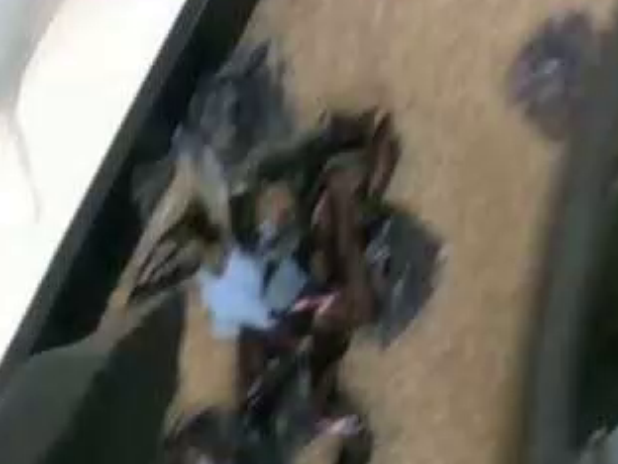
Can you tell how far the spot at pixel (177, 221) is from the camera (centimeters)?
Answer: 38.6
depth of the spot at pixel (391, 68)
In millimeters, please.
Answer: 398
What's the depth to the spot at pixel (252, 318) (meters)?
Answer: 0.365
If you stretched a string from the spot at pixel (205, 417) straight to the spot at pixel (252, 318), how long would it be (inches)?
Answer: 2.0
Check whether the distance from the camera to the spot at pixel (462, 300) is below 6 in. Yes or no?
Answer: No
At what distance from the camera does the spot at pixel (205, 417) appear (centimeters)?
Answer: 36.2
